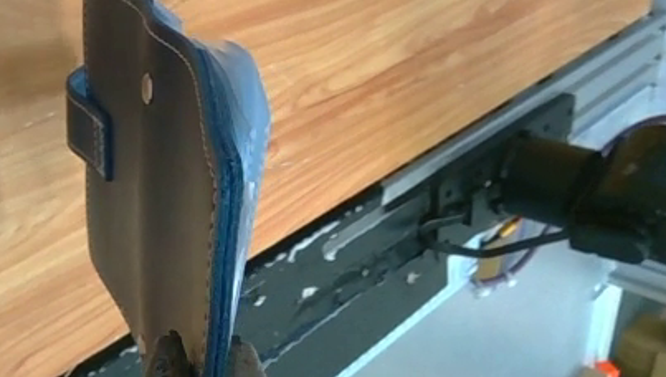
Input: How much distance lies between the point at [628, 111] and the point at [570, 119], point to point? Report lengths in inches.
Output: 5.7 inches
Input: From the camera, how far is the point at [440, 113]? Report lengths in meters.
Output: 0.505 meters
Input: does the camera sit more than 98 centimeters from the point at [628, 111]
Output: no
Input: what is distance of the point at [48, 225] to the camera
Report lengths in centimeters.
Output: 28.8 centimeters
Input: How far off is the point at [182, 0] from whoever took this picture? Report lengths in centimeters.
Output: 31.5 centimeters
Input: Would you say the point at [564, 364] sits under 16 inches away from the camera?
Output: no
